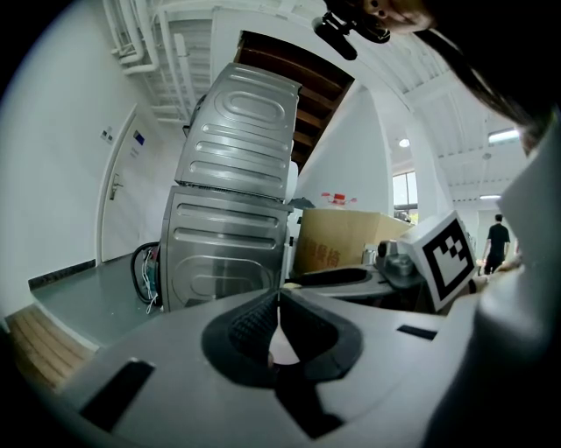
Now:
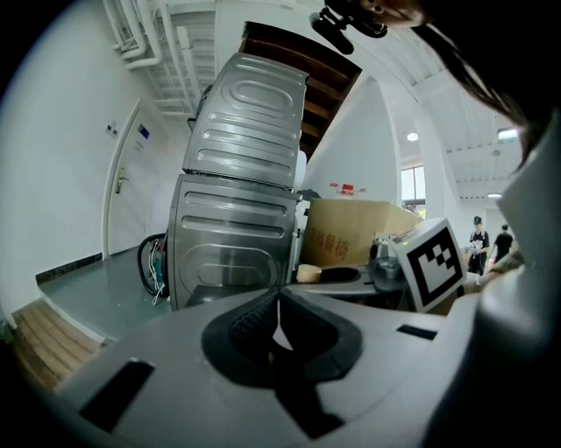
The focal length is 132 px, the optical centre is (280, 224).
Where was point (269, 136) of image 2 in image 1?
[261, 148]
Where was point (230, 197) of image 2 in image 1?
[223, 209]
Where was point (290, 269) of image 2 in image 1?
[283, 279]
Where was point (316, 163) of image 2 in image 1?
[309, 171]
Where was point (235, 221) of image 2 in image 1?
[227, 233]
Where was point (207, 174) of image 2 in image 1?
[199, 186]
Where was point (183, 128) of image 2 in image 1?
[178, 134]
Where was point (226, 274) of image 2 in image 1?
[219, 285]
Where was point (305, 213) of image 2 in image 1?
[298, 222]
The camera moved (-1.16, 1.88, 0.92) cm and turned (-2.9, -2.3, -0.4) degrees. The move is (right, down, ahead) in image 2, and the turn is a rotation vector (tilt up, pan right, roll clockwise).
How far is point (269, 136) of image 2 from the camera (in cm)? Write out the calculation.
Match in image 1: (261, 148)
Lens distortion: too large to triangulate
Depth by eye ≈ 51.4 cm
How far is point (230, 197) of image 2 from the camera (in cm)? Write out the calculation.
Match in image 1: (223, 209)
Lens distortion: small
With the camera's turn undone = (223, 209) rotated by (2.9, 2.3, 0.4) degrees = (229, 202)
Disparity in y = 202 - 197 = 5 px, too small to triangulate
Depth by eye ≈ 48.4 cm
